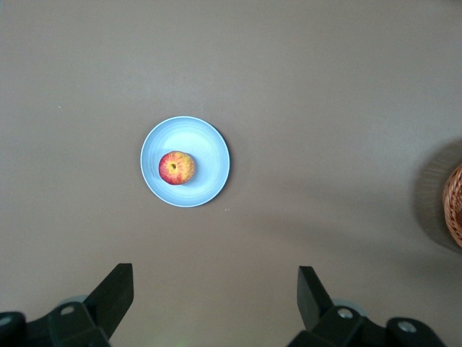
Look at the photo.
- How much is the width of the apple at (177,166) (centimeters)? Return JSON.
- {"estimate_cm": 7}
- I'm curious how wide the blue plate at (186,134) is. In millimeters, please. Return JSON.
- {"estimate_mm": 198}
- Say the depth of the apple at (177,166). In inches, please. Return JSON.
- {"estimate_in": 22}
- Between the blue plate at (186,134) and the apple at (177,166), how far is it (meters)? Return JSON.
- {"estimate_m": 0.09}
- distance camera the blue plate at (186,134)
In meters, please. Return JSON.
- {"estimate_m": 0.62}
